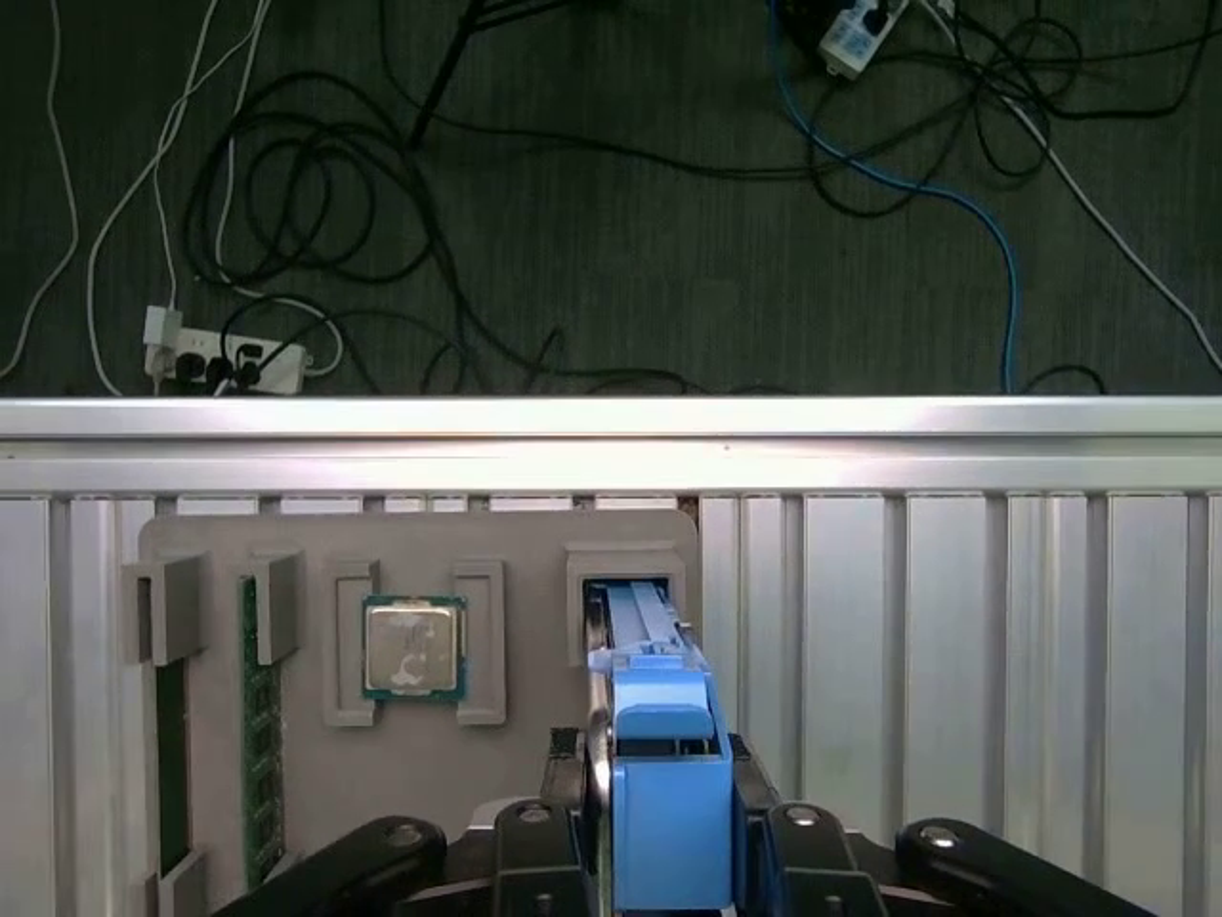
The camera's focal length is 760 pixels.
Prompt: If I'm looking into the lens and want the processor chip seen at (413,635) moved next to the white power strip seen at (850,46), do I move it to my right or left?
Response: left

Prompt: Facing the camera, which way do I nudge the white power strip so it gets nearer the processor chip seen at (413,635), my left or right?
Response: right

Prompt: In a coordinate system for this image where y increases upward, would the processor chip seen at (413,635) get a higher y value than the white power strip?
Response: no

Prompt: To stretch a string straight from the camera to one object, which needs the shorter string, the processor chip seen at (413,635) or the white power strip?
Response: the processor chip

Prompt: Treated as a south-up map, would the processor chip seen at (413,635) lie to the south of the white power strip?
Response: no

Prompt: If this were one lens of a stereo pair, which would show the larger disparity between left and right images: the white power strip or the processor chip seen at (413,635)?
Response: the processor chip

